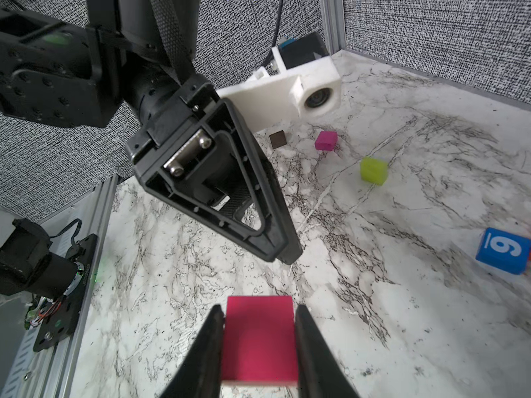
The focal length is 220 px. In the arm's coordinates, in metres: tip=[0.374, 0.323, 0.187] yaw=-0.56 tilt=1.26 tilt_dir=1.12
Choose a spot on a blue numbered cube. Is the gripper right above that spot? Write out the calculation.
Blue numbered cube: at (503, 249)
Spot straight below the gripper: (258, 318)
Gap right in the image ≈ 0.187 m
Gap up in the image ≈ 0.075 m
Image right, in the arm's axes = (cos(yaw), sin(yaw)) = (cos(-0.56), sin(-0.56)) = (0.847, -0.531)
Image up, in the arm's axes = (-sin(yaw), cos(yaw)) = (0.531, 0.847)
Move = gap right · image right + gap up · image up = 0.187 · (0.847, -0.531) + 0.075 · (0.531, 0.847) = (0.198, -0.036) m
New position = tip + move = (0.374, 0.323) + (0.198, -0.036) = (0.572, 0.287) m
Length of the move = √(0.198² + (-0.036)²) = 0.201 m
Lined up (within 0.02 m)? 0.201 ≥ 0.02, so no
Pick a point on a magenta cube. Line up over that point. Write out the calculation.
Magenta cube: at (327, 140)
Spot straight below the gripper: (258, 318)
Gap right in the image ≈ 0.073 m
Gap up in the image ≈ 0.294 m
Image right, in the arm's axes = (cos(yaw), sin(yaw)) = (cos(-0.56), sin(-0.56)) = (0.847, -0.531)
Image up, in the arm's axes = (-sin(yaw), cos(yaw)) = (0.531, 0.847)
Move = gap right · image right + gap up · image up = 0.073 · (0.847, -0.531) + 0.294 · (0.531, 0.847) = (0.218, 0.210) m
New position = tip + move = (0.374, 0.323) + (0.218, 0.210) = (0.592, 0.533) m
Length of the move = √(0.218² + 0.210²) = 0.303 m
Lined up before the move (within 0.02 m)? 0.303 ≥ 0.02, so no
